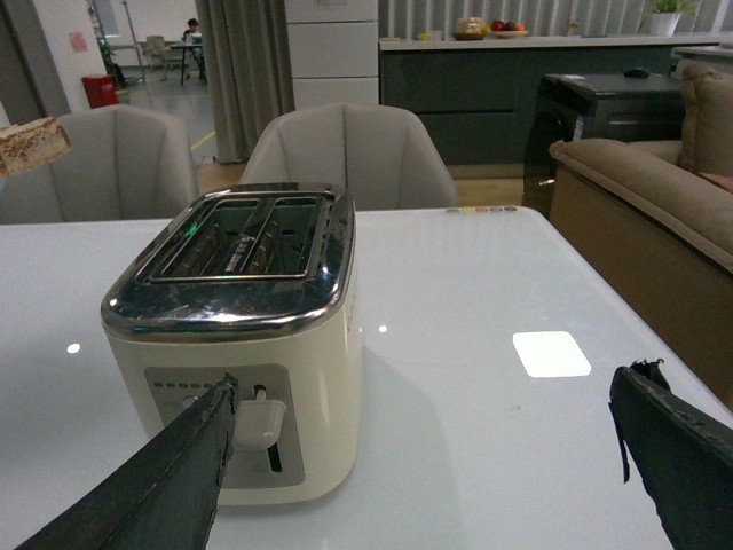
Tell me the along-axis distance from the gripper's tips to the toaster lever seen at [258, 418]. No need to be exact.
10 cm along the approach axis.

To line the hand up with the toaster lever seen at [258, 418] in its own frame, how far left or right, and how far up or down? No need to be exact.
The gripper should go 7 cm left and 12 cm down.

